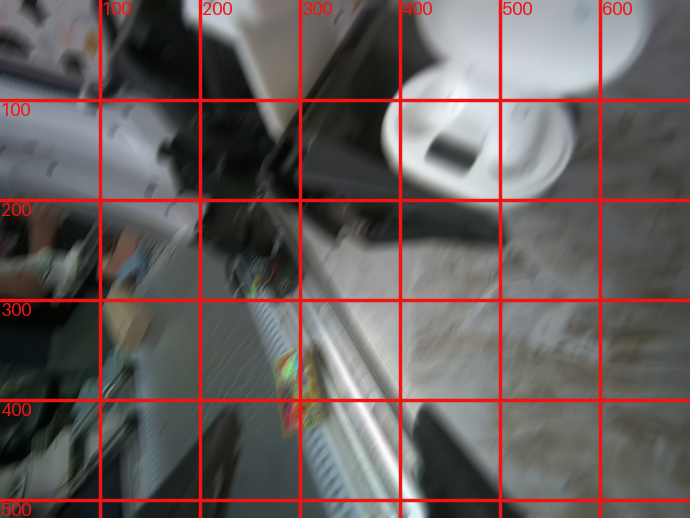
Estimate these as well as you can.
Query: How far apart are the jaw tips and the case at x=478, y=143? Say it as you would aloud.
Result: Four inches
